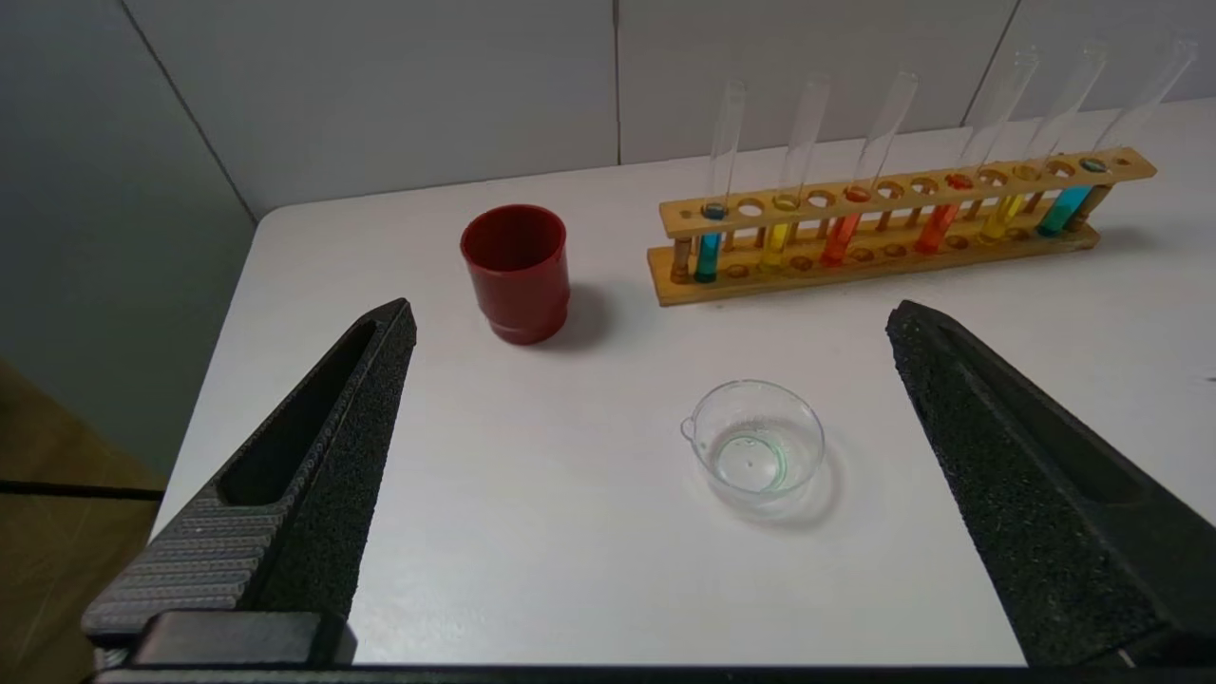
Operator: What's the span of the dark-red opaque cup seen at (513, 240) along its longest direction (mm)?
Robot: 112 millimeters
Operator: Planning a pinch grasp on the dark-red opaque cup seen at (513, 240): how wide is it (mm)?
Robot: 70 millimeters
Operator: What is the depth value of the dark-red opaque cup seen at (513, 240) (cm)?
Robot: 51.5 centimeters
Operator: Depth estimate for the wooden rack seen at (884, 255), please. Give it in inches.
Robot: 21.4 inches
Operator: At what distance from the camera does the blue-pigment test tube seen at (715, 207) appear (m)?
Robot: 0.478 meters
